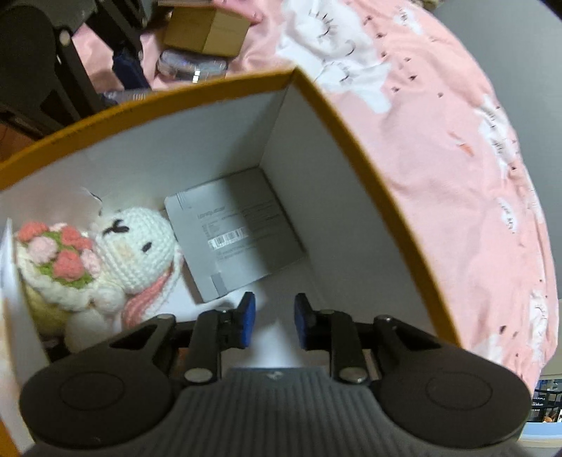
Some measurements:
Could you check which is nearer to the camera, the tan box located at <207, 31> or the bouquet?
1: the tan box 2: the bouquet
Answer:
2
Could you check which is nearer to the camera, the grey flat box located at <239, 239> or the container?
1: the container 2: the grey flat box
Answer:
1
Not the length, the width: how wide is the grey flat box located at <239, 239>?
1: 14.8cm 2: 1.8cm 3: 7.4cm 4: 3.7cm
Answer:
3
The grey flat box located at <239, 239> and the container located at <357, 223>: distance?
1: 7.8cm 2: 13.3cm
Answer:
1
